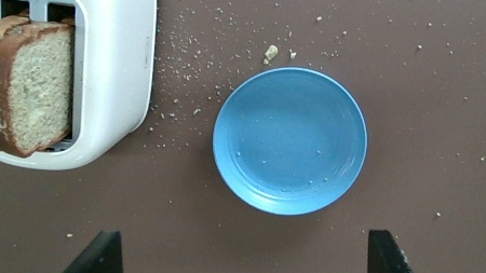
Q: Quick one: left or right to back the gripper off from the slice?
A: right
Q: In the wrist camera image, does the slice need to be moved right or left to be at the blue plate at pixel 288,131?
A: right
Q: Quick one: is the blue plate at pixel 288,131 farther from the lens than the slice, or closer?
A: farther
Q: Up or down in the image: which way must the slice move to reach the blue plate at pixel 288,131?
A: down
